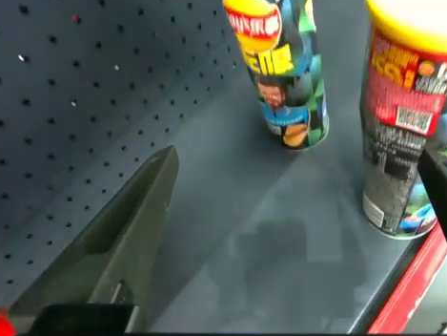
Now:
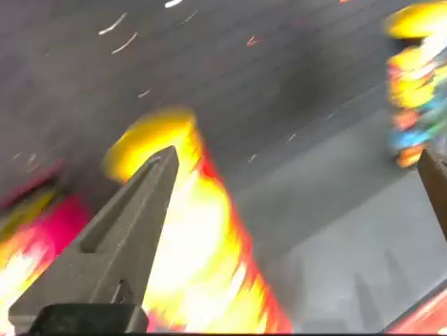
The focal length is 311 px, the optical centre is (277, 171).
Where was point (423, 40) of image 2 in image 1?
out of view
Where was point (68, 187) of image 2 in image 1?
out of view
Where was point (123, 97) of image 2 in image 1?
out of view
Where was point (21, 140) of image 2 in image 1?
out of view
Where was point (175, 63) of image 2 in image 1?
out of view
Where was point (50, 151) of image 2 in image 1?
out of view
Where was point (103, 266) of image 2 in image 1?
on the gripper
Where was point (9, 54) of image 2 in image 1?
out of view
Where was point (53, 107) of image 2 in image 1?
out of view
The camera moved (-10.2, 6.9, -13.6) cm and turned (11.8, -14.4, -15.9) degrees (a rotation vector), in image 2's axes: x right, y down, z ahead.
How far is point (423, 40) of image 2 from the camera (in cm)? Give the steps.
Match in image 1: out of view, so can't triangulate
Depth by eye: about 34.0 cm
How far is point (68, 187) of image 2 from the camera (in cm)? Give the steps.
Match in image 1: out of view, so can't triangulate
Depth by eye: about 38.5 cm
